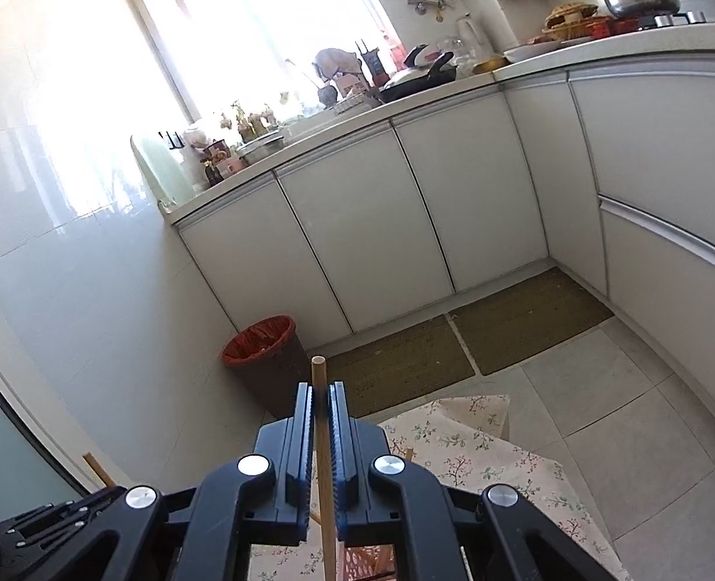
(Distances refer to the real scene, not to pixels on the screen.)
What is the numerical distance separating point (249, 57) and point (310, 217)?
1.049 metres

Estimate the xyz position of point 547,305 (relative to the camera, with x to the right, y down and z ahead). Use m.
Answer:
(0.667, 0.046, 1.149)

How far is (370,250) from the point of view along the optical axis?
1.222m

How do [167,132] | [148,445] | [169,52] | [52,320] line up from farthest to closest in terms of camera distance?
[169,52]
[167,132]
[148,445]
[52,320]

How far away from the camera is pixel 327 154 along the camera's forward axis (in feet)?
3.547

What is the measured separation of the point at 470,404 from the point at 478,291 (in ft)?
2.463

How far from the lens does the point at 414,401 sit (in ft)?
3.418

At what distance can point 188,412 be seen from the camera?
0.866 meters

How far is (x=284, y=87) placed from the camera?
1.538 meters

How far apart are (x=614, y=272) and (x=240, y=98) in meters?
1.723

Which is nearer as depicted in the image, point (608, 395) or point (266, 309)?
point (608, 395)

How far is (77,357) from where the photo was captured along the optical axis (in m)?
0.568

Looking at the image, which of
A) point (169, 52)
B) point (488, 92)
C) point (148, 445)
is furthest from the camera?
point (169, 52)

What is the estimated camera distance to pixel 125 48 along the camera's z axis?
110.2cm

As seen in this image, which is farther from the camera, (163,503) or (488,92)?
(488,92)

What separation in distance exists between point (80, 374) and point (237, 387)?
0.639 meters

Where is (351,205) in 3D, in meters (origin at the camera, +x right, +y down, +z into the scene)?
(-0.016, -0.274, 1.152)

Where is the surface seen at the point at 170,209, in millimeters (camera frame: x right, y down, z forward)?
(-640, -291, 1118)

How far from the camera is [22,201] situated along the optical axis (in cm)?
50.8

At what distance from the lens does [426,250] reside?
123.1 cm

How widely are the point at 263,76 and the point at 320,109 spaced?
349 mm

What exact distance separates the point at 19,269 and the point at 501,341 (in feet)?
4.288

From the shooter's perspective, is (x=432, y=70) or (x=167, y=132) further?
(x=167, y=132)
